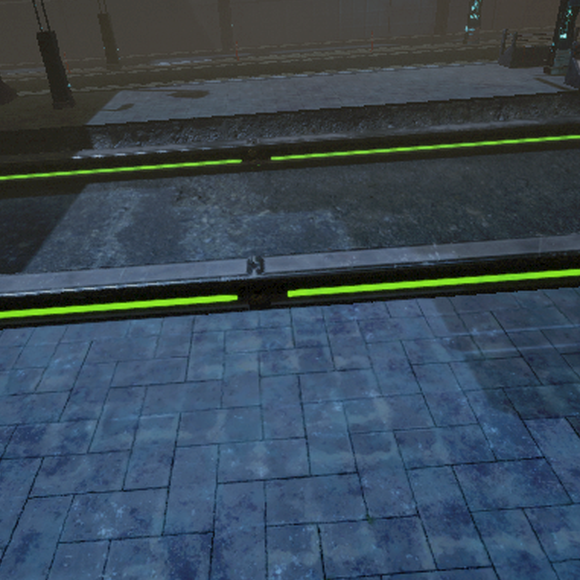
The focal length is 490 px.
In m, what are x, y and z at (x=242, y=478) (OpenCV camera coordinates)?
(-0.43, 1.64, 4.49)

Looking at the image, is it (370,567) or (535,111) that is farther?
(535,111)

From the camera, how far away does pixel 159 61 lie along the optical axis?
23882 millimetres

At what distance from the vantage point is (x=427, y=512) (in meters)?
4.21

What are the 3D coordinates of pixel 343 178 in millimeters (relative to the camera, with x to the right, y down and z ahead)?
(1405, -3015, 12798)

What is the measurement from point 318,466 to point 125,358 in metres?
2.64

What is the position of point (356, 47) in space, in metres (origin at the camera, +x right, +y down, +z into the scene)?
(3.46, -12.63, 24.28)

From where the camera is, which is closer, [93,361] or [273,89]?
[93,361]

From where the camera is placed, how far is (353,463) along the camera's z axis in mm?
4585

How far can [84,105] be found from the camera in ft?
54.3

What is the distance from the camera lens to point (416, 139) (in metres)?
13.7

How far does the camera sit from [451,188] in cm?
1203

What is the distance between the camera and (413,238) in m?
10.1

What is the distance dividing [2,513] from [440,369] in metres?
4.41

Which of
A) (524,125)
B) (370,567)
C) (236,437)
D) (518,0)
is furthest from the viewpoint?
(518,0)

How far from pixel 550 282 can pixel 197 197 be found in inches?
319

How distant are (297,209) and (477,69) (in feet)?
39.3

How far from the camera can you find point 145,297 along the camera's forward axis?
8.13m

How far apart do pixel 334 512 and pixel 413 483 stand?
0.74 meters

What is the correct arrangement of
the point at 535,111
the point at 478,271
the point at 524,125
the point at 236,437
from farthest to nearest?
the point at 535,111 → the point at 524,125 → the point at 478,271 → the point at 236,437

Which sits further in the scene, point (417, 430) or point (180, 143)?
point (180, 143)

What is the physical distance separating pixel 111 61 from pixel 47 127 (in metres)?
9.71

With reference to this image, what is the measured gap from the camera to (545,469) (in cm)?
449
